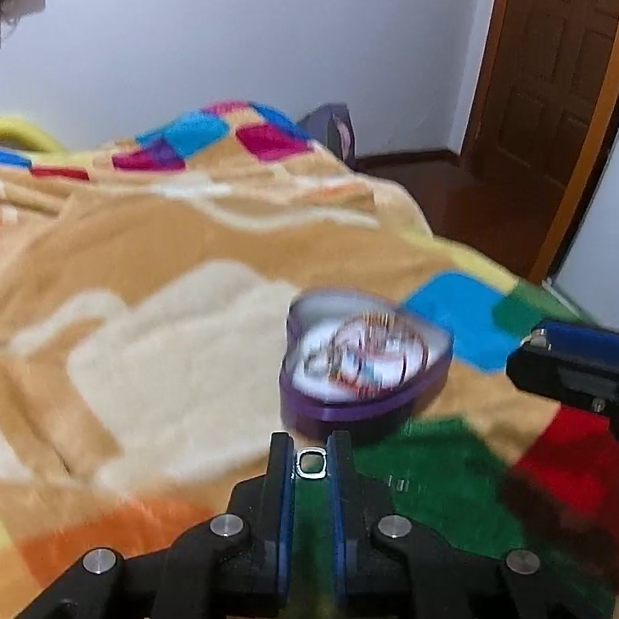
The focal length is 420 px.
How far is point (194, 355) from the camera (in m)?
0.26
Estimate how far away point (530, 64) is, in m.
1.40
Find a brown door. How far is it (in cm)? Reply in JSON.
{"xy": [569, 40], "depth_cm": 117.2}
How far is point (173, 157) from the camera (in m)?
0.64
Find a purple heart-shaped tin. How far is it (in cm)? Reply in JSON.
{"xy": [366, 367], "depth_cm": 23.4}
